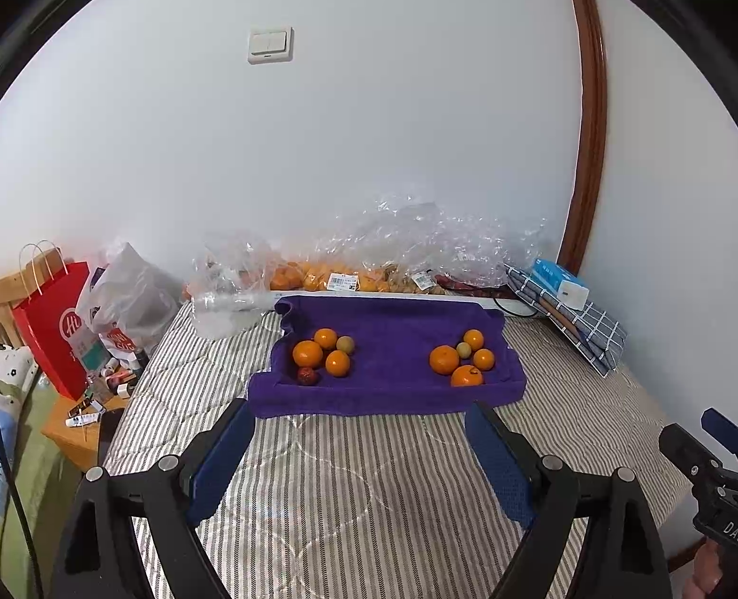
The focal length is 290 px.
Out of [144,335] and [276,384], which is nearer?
[276,384]

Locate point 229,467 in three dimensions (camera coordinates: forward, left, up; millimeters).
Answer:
(77, 46, -55)

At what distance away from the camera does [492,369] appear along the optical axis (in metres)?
0.396

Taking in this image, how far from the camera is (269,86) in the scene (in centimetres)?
44.5

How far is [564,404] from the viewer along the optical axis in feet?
1.139

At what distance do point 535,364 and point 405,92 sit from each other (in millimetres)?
577

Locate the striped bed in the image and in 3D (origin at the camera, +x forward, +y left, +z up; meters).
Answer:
(365,492), at (0.242, 0.002, -0.188)

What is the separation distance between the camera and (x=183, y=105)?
0.418 metres

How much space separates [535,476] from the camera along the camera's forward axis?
6.1cm

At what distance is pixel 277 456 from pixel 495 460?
26.1cm

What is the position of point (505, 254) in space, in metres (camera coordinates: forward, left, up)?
(0.631, -0.321, 0.110)

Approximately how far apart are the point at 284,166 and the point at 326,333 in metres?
0.361

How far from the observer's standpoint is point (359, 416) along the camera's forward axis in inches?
12.89

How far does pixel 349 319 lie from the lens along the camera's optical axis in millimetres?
486

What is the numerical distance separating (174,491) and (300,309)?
1.393 feet

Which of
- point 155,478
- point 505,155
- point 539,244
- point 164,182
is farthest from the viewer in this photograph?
point 539,244

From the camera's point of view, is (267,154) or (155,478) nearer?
(155,478)

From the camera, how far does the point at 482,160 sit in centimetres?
58.4
